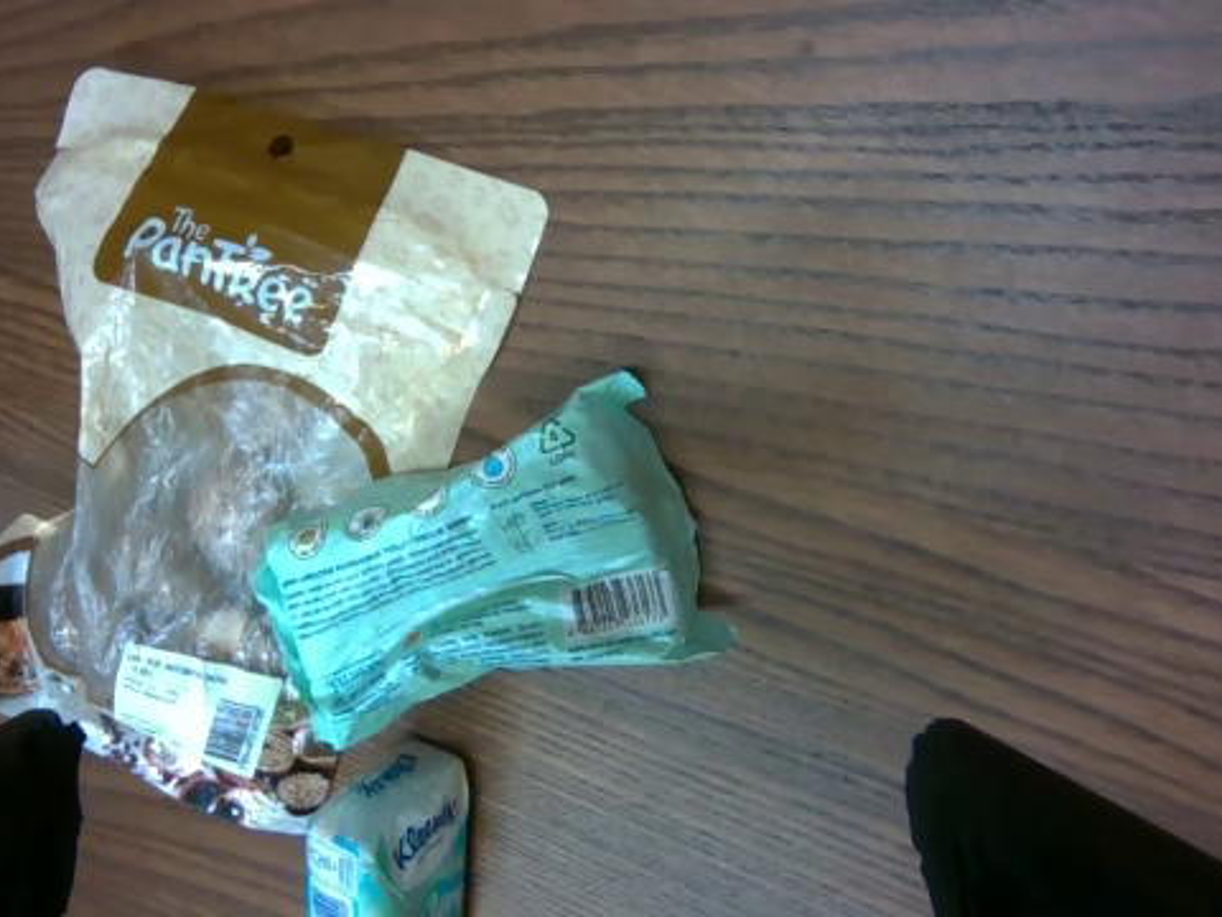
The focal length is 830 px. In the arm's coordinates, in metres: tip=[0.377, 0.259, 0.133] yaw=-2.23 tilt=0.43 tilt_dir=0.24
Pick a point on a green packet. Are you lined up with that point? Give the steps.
Green packet: pixel (507, 561)
Where the gripper would land: (687, 507)
Offset right in the image ≈ -0.043 m
Offset up in the image ≈ -0.014 m
Image right, in the arm's axes = (cos(yaw), sin(yaw)) = (cos(-2.23), sin(-2.23)) = (-0.612, -0.790)
Image up, in the arm's axes = (-sin(yaw), cos(yaw)) = (0.790, -0.612)
Move = offset right × image right + offset up × image up = -0.043 × (-0.612, -0.790) + (-0.014) × (0.790, -0.612) = (0.015, 0.043) m
Goal = tip + move = (0.377, 0.259) + (0.015, 0.043) = (0.392, 0.302) m
Distance to move = √(0.015² + 0.043²) = 0.046 m
Lined up (within 0.02 m)? 0.046 ≥ 0.02, so no
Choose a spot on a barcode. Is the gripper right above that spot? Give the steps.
Barcode: pixel (627, 602)
Where the gripper would land: (687, 507)
Offset right in the image ≈ -0.011 m
Offset up in the image ≈ -0.023 m
Image right, in the arm's axes = (cos(yaw), sin(yaw)) = (cos(-2.23), sin(-2.23)) = (-0.612, -0.790)
Image up, in the arm's axes = (-sin(yaw), cos(yaw)) = (0.790, -0.612)
Move = offset right × image right + offset up × image up = -0.011 × (-0.612, -0.790) + (-0.023) × (0.790, -0.612) = (-0.011, 0.023) m
Goal = tip + move = (0.377, 0.259) + (-0.011, 0.023) = (0.366, 0.282) m
Distance to move = √((-0.011)² + 0.023²) = 0.025 m
Lined up (within 0.02 m)? 0.025 ≥ 0.02, so no
